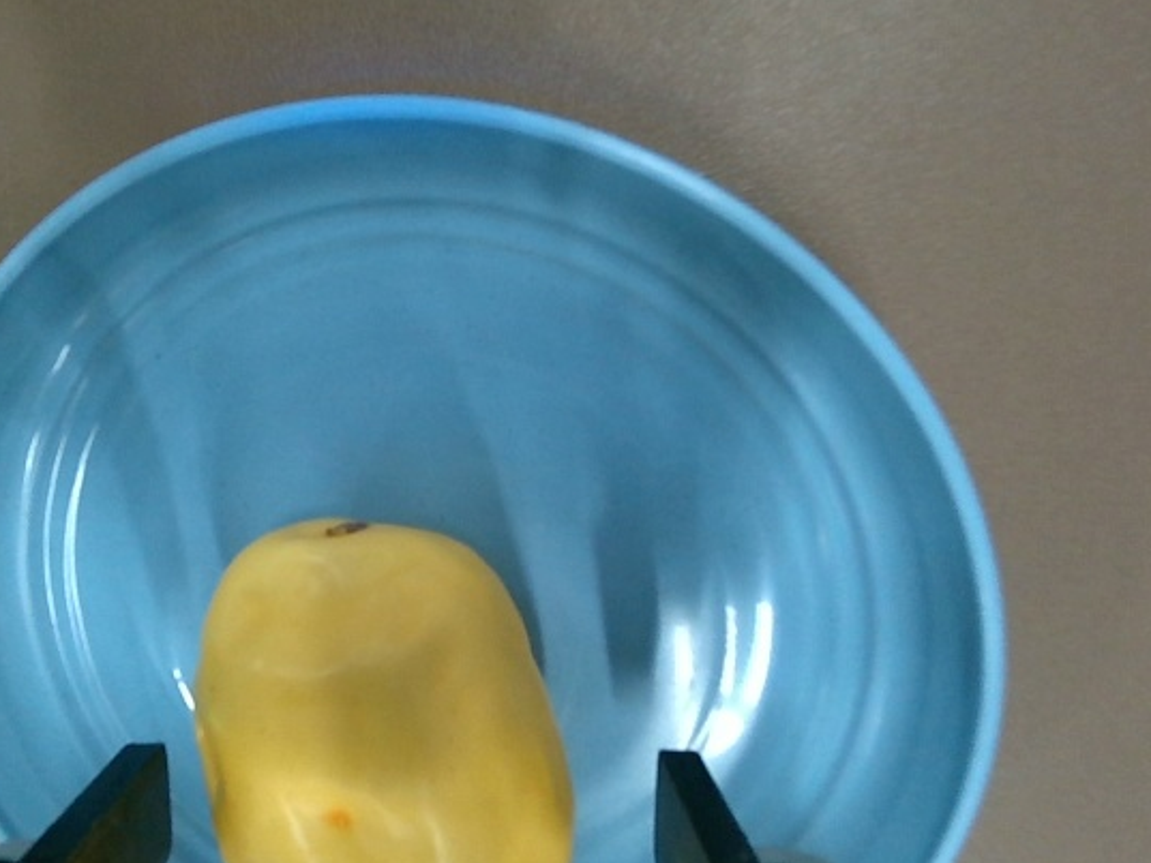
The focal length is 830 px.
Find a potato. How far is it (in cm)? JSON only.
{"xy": [384, 754], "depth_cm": 11.7}
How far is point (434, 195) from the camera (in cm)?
13.1
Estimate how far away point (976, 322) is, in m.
0.138
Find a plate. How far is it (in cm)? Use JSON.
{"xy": [746, 485], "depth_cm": 14.3}
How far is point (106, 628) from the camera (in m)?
0.172
